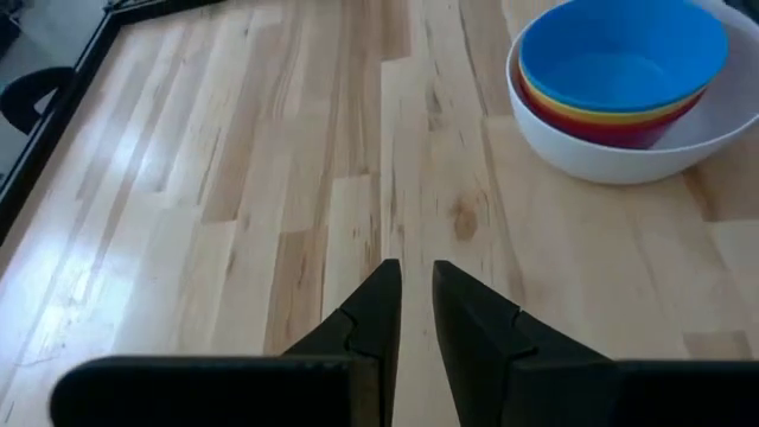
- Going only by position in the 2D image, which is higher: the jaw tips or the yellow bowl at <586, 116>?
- In the 2D image, the yellow bowl at <586, 116> appears higher than the jaw tips.
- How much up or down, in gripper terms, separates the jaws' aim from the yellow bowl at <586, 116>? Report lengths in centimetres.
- Roughly 3.3 centimeters up.
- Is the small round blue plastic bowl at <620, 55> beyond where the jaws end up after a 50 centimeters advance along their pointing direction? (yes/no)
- no
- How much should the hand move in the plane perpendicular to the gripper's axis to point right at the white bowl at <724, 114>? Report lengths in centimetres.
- 21.7 centimeters right and 3.4 centimeters up should do it.
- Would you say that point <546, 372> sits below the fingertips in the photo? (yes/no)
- Yes.
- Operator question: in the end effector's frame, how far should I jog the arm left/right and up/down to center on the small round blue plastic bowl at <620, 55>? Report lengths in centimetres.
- In the gripper's own frame, pointing the fingers straight at the small round blue plastic bowl at <620, 55> calls for a shift of 17.7 centimeters right and 7.4 centimeters up.
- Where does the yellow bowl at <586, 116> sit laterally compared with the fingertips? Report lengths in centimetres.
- It's 11.7 centimeters right.
